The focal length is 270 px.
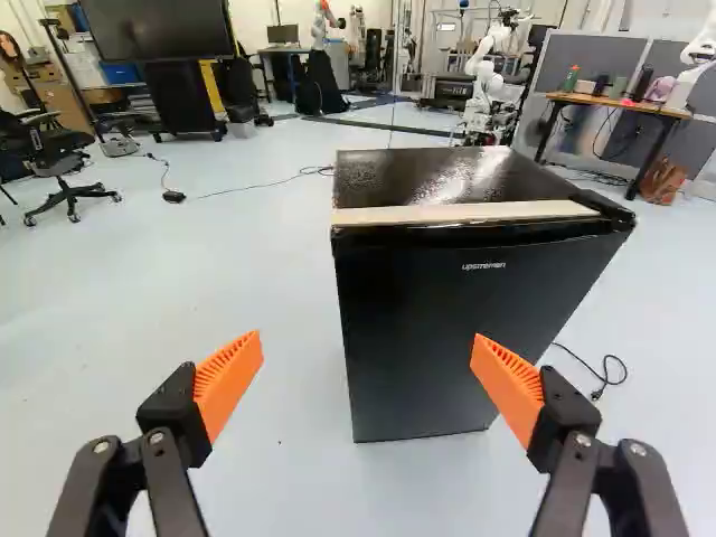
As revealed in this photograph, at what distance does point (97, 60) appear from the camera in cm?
368.2

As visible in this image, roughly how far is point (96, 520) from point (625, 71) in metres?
3.779

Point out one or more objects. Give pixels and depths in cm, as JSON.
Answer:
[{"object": "pale floor", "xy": [267, 470], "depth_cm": 83.0}, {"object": "closed black mini fridge", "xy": [436, 324], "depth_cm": 51.8}]

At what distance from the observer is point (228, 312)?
1349mm

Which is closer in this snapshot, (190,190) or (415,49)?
(190,190)

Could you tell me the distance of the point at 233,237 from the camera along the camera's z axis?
1.906 meters

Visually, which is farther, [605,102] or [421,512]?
[605,102]

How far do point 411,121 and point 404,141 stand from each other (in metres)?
1.466

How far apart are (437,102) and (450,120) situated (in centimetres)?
107.8

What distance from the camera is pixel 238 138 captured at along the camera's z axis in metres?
4.149

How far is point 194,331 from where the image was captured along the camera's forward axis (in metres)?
1.253

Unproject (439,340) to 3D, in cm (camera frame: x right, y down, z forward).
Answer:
(14.5, 12.8, 55.2)

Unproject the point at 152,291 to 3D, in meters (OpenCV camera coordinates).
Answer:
(-1.191, 0.069, 1.465)

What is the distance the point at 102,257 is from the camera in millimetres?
1713

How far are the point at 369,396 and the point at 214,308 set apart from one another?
1061 millimetres

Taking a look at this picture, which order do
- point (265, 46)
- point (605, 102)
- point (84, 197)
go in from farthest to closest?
point (265, 46), point (84, 197), point (605, 102)

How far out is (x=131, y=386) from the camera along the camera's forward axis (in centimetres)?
103.7

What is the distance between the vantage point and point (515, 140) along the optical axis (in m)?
3.197
